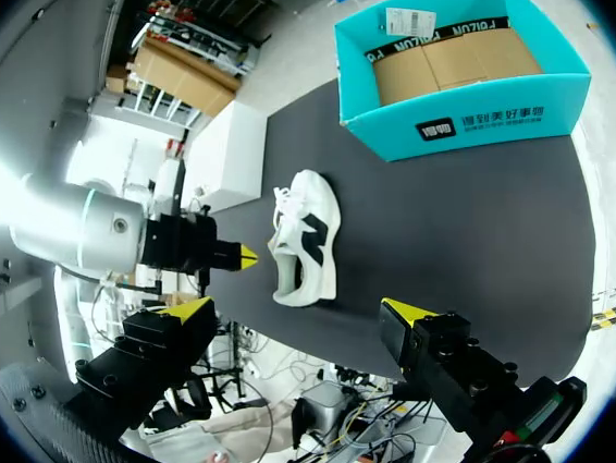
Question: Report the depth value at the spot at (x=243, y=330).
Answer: Close to 193.8cm.

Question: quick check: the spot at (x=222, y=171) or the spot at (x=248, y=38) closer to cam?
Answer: The spot at (x=222, y=171) is the nearer one.

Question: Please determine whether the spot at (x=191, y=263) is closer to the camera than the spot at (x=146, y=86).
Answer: Yes

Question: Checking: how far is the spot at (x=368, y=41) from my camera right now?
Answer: It's roughly 37.4cm from the lens.

